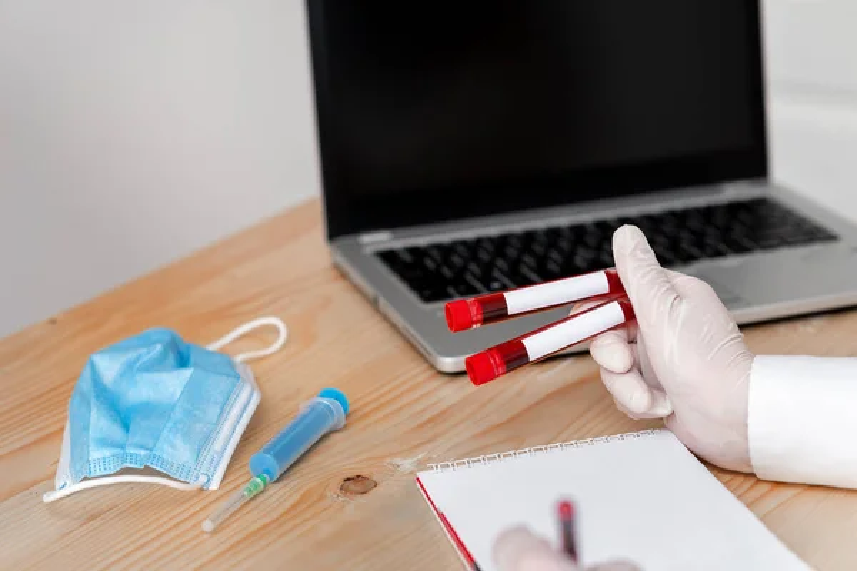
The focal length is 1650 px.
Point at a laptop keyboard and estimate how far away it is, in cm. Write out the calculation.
Position in the image: (596, 246)
Edge pixels: (394, 271), (836, 237)
Size in the image = sqrt((836 - 394)**2 + (271 - 237)**2) = 443 px
True size ~ 27.6 cm
Distance = focal length * true size / size in the image = 1650 * 27.6 / 443 = 102.8 cm
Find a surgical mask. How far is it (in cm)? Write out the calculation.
Position in the image: (160, 411)
Edge pixels: (43, 497), (283, 343)
Size in the image = sqrt((283 - 43)**2 + (497 - 343)**2) = 285 px
True size ~ 14.5 cm
Distance = focal length * true size / size in the image = 1650 * 14.5 / 285 = 83.9 cm
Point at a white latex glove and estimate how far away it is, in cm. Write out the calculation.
Position in the image: (679, 357)
Edge pixels: (616, 231), (733, 468)
Size in the image = sqrt((733 - 616)**2 + (468 - 231)**2) = 264 px
True size ~ 12.8 cm
Distance = focal length * true size / size in the image = 1650 * 12.8 / 264 = 80.0 cm
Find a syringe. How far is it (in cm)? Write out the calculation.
Position in the image: (286, 448)
Edge pixels: (203, 530), (343, 394)
Size in the image = sqrt((343 - 203)**2 + (530 - 394)**2) = 195 px
True size ~ 9.8 cm
Distance = focal length * true size / size in the image = 1650 * 9.8 / 195 = 82.9 cm
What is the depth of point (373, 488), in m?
0.804
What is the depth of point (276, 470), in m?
0.806
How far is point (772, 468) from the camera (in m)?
0.789
